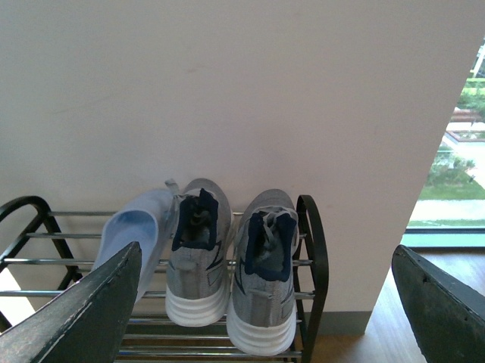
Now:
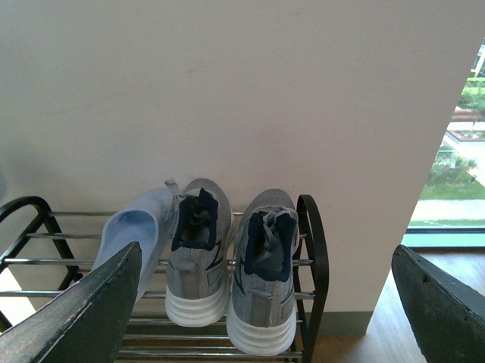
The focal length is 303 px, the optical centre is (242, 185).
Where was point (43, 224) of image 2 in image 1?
[43, 224]
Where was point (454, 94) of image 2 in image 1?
[453, 94]
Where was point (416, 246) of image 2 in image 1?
[415, 246]
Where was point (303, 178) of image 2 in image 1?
[303, 178]
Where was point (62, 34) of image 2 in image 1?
[62, 33]
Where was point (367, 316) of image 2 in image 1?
[366, 316]
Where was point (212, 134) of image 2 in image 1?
[212, 134]
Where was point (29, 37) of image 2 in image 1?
[30, 36]
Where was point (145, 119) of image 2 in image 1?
[146, 118]
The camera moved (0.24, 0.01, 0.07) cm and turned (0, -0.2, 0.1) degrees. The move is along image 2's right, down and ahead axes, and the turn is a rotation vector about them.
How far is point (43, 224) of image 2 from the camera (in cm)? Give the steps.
In image 1: (43, 224)
Lens distortion: small
With the camera's turn undone = (43, 224) rotated by (0, 0.2, -0.1) degrees = (45, 224)
Parallax in x = 45 - 43 = 2 px, too small to triangulate
Depth ≈ 55.4 cm
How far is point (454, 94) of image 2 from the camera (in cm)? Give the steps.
In image 1: (453, 94)
Lens distortion: small
With the camera's turn undone = (453, 94) rotated by (0, 0.2, -0.1) degrees = (454, 93)
Parallax in y = 93 - 94 = -1 px, too small to triangulate
Depth ≈ 48.3 cm
